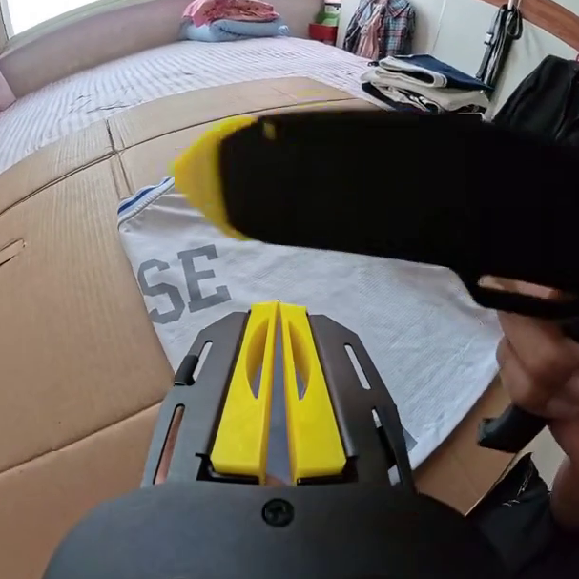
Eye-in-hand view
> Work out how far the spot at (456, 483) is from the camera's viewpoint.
238 mm.
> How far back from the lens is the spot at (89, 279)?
339 mm.
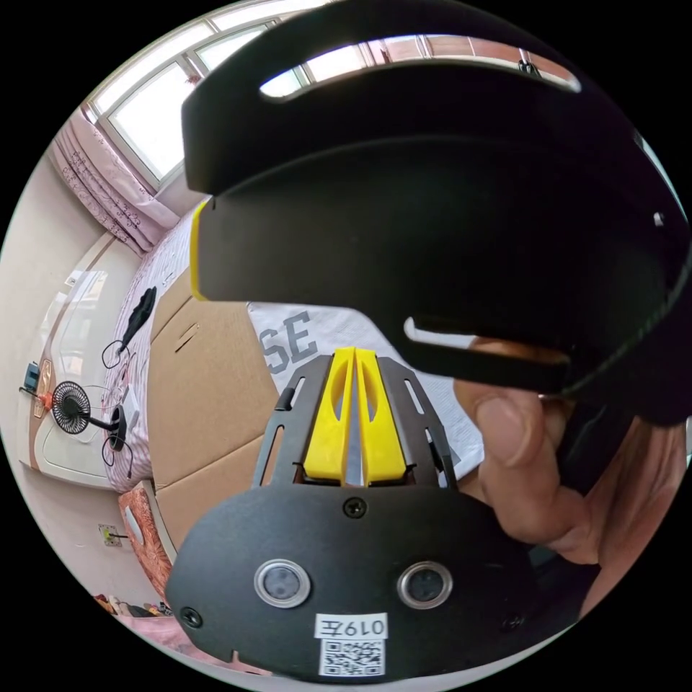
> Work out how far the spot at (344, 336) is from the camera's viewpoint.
348 mm.
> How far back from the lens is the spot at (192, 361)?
478 mm.
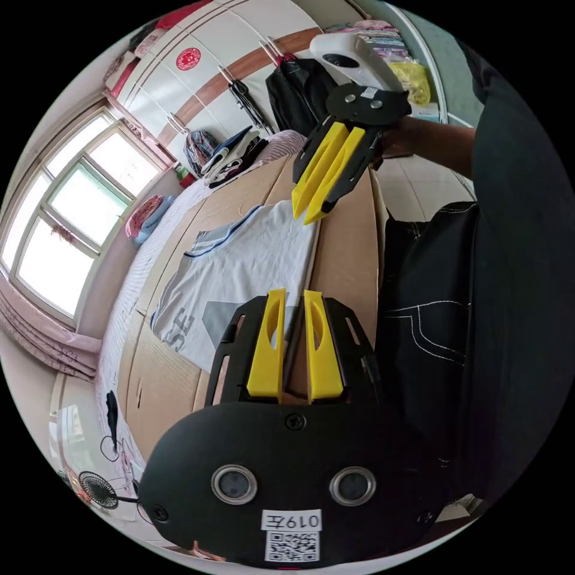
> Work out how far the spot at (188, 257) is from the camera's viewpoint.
528 mm.
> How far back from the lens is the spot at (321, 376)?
68 mm.
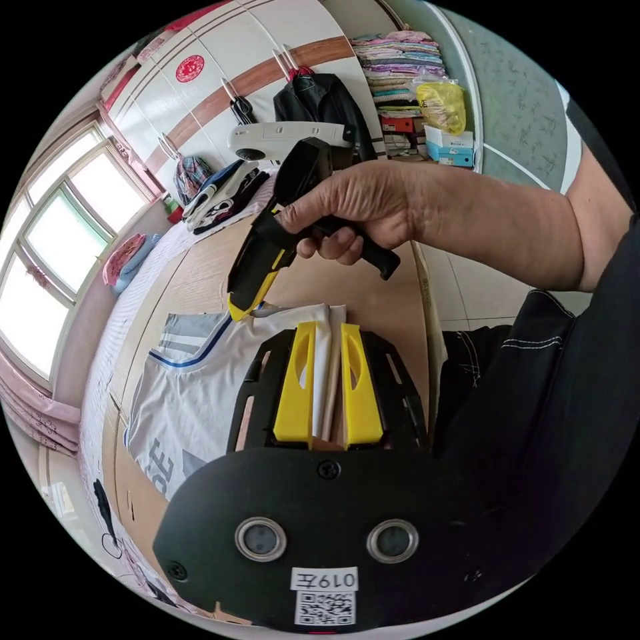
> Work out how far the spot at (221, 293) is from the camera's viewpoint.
423 mm.
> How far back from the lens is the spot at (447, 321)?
914 mm.
